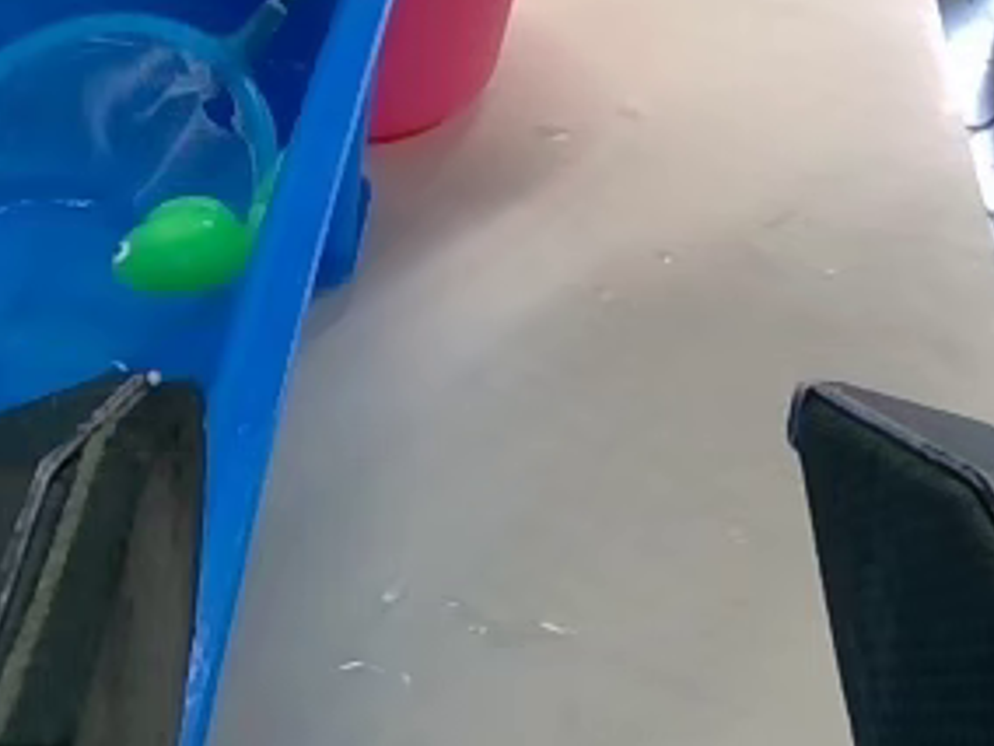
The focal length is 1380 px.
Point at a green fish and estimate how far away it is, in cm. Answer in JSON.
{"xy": [180, 243], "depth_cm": 24.5}
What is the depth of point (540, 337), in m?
0.294
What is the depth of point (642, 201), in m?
0.345
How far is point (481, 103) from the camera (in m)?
0.368
